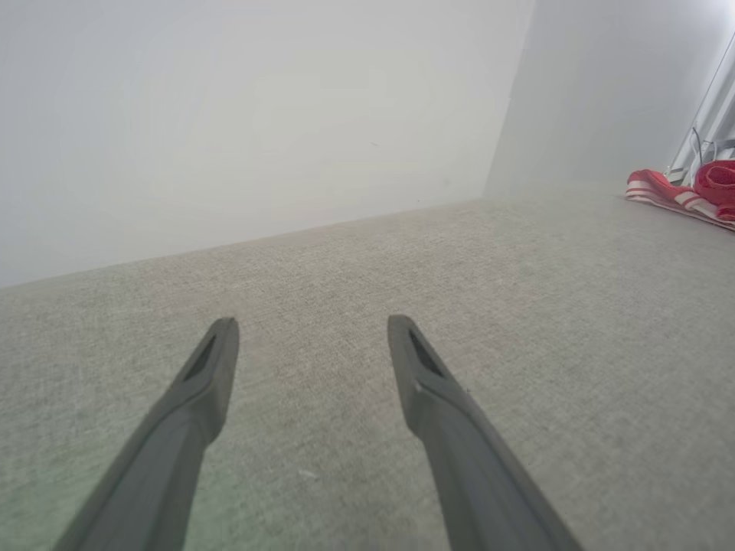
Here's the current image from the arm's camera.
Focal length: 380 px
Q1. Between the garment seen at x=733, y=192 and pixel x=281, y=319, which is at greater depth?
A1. the garment seen at x=733, y=192

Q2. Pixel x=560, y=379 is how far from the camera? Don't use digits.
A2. one hundred fifty-six millimetres

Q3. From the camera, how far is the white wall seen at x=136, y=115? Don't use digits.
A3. three hundred millimetres

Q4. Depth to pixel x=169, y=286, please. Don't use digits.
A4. one hundred ninety-two millimetres

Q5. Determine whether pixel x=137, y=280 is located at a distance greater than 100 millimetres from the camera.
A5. yes

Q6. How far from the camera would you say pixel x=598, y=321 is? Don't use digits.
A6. one hundred ninety millimetres

